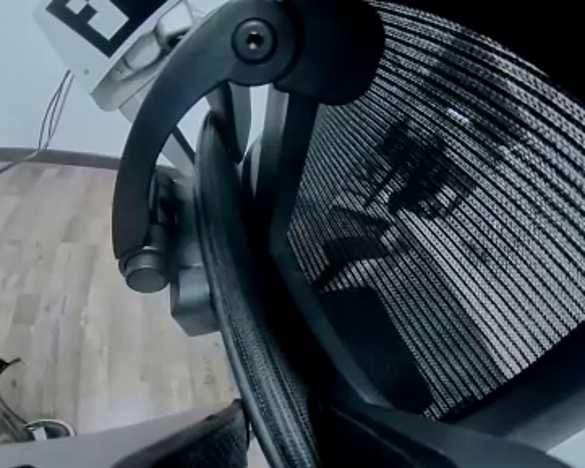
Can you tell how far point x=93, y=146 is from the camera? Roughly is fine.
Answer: 1.22 metres
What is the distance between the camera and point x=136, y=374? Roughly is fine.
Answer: 0.68 metres
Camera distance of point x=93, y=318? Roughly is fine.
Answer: 0.73 metres
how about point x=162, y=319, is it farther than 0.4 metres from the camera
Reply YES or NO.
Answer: YES
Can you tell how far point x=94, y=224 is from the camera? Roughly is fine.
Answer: 1.03 metres
